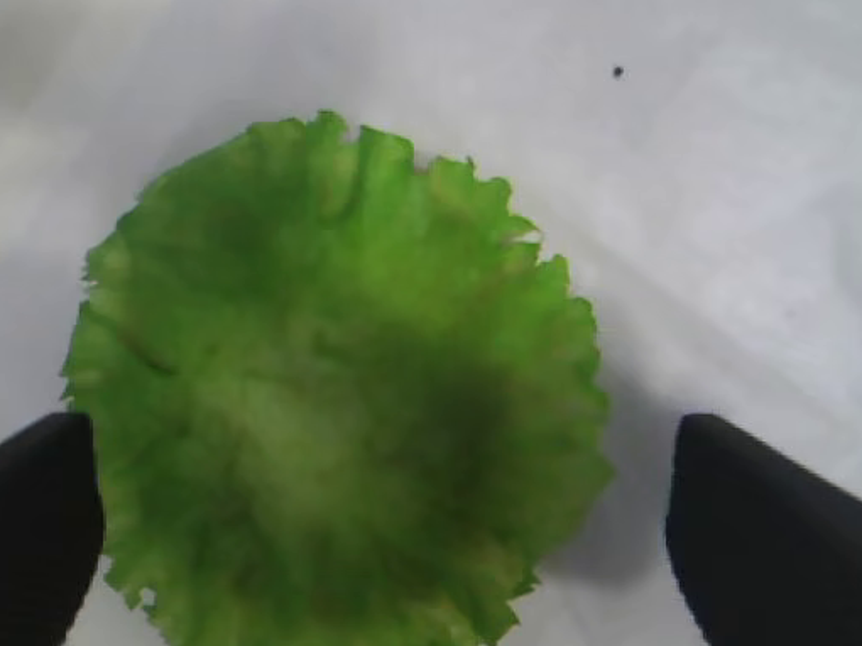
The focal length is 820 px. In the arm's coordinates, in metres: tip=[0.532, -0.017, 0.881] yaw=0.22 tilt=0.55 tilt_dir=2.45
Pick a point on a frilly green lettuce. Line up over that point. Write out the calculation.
Frilly green lettuce: pixel (337, 415)
Where the gripper would land: (460, 469)
Gap right in the picture ≈ -0.025 m
Gap up in the picture ≈ 0.009 m
Picture right, in the arm's axes = (cos(yaw), sin(yaw)) = (cos(0.22), sin(0.22)) = (0.976, 0.218)
Picture up, in the arm's axes = (-sin(yaw), cos(yaw)) = (-0.218, 0.976)
Move = gap right × picture right + gap up × picture up = -0.025 × (0.976, 0.218) + 0.009 × (-0.218, 0.976) = (-0.026, 0.003) m
New position = tip + move = (0.532, -0.017) + (-0.026, 0.003) = (0.506, -0.014) m
Length of the move = √((-0.026)² + 0.003²) = 0.026 m
Lined up before the move (within 0.02 m)? 0.026 ≥ 0.02, so no
